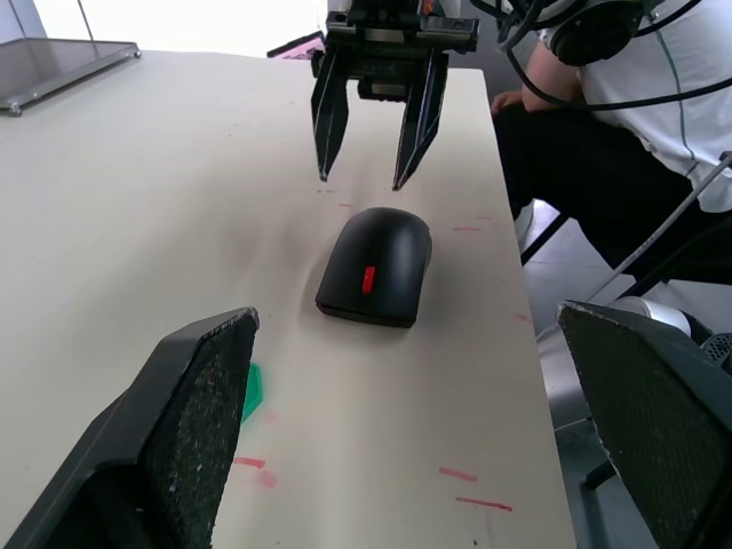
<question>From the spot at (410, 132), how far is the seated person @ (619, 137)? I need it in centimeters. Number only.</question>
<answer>82.5</answer>
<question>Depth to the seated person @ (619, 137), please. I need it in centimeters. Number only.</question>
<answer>87.3</answer>
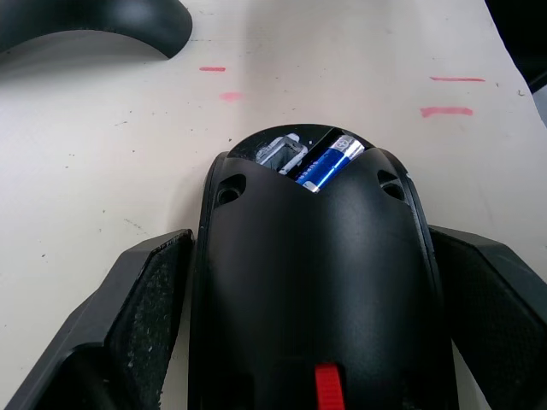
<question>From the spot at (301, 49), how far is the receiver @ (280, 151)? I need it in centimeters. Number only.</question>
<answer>8.7</answer>
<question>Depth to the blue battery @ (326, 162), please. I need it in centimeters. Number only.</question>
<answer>9.9</answer>
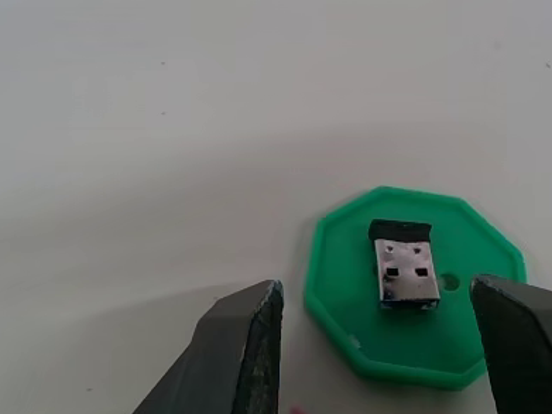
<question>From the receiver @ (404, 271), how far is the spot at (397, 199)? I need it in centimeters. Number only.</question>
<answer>2.5</answer>
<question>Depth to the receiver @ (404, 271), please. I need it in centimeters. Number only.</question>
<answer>11.6</answer>
